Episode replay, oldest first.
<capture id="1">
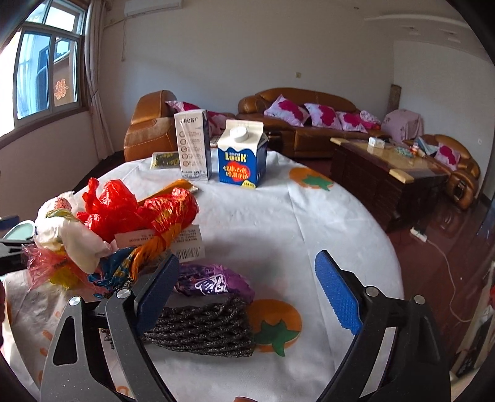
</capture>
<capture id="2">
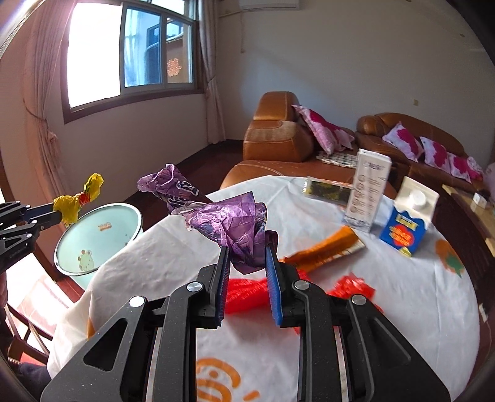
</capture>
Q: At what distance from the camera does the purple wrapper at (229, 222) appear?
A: approximately 4.9 inches
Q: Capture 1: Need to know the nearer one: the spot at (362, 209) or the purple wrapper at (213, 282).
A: the purple wrapper at (213, 282)
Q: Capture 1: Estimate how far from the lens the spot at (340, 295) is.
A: approximately 2.9 inches
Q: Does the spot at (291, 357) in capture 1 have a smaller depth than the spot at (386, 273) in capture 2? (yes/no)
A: yes
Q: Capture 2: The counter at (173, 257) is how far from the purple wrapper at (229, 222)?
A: approximately 6.2 inches
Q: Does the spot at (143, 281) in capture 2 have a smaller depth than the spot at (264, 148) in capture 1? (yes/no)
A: yes
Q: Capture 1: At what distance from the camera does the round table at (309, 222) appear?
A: approximately 9.8 inches
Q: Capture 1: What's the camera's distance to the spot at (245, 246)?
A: approximately 8.6 inches
